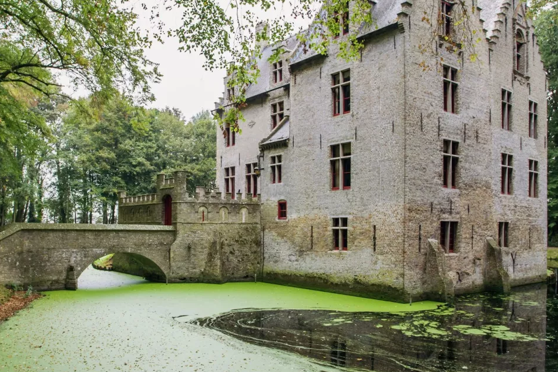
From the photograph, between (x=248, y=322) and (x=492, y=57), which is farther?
(x=492, y=57)

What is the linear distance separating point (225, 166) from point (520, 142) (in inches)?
575

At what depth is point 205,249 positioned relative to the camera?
62.3ft

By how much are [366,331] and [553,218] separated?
2774 centimetres

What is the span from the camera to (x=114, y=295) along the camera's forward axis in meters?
15.4

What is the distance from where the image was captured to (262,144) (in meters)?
20.1

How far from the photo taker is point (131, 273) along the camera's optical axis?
73.5 ft

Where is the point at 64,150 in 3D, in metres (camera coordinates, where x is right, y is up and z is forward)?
(-15.46, 2.55, 31.34)

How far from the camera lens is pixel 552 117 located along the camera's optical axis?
33687 millimetres

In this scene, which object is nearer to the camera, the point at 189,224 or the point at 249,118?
the point at 189,224

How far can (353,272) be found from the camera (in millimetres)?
16057

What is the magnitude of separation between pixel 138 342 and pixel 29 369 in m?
2.39

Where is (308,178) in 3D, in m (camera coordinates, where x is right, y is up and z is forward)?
(1.15, 0.29, 18.13)

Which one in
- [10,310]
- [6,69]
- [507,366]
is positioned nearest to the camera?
[507,366]

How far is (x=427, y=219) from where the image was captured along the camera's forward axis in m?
15.3

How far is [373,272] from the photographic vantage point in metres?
15.4

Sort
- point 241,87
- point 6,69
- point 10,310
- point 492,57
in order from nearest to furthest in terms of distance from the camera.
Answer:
point 241,87, point 10,310, point 6,69, point 492,57

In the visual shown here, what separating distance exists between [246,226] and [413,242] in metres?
7.77

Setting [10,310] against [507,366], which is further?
[10,310]

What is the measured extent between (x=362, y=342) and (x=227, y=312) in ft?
15.0

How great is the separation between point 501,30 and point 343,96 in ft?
24.6

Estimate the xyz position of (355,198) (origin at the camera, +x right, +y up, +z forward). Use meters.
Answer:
(2.71, -0.46, 16.30)

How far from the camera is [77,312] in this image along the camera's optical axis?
1212 cm
